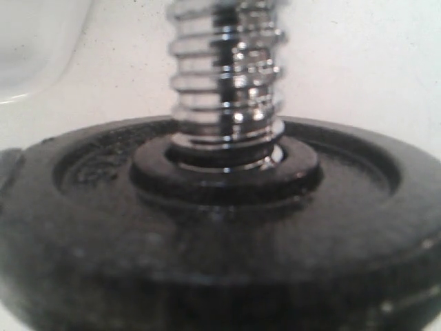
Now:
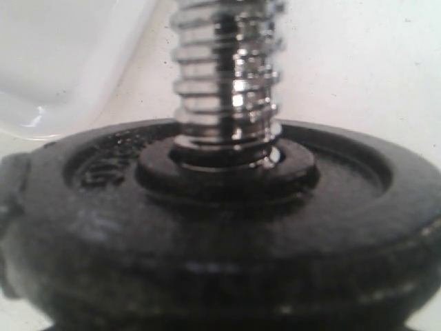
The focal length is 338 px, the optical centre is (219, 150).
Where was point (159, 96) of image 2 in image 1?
[133, 42]
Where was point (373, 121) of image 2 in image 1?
[383, 50]
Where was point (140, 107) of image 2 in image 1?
[113, 56]
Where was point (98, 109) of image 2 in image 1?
[63, 62]
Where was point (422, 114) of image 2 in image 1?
[438, 37]
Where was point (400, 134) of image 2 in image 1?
[413, 62]
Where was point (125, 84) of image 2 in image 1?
[91, 30]
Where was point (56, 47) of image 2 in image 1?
out of view
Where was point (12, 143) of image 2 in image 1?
out of view
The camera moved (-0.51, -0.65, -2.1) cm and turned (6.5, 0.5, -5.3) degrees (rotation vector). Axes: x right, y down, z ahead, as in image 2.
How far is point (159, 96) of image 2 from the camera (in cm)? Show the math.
Same point in image 1: (133, 42)
Lens distortion: small
Without the rotation = (133, 42) rotated by (-6.5, -0.5, 5.3) degrees = (141, 75)
Disparity in y = 75 − 96 = -21 px
Pixels from centre = 75 − 150 = -75 px
Depth = (focal length × move down − pixels from centre × move ahead) ÷ disparity = (338 × (-0.65) − (-75) × (-2.1)) ÷ (-21) = (-219.7 − 157.5) ÷ (-21) = -377.2 ÷ (-21) = 18.0 cm
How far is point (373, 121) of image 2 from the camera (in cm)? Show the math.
Same point in image 1: (383, 50)
Lens distortion: small
Without the rotation = (383, 50) rotated by (-6.5, -0.5, 5.3) degrees = (382, 106)
Disparity in y = 106 − 121 = -15 px
Pixels from centre = 106 − 150 = -44 px
Depth = (focal length × move down − pixels from centre × move ahead) ÷ disparity = (338 × (-0.65) − (-44) × (-2.1)) ÷ (-15) = (-219.7 − 92.4) ÷ (-15) = -312.1 ÷ (-15) = 20.8 cm
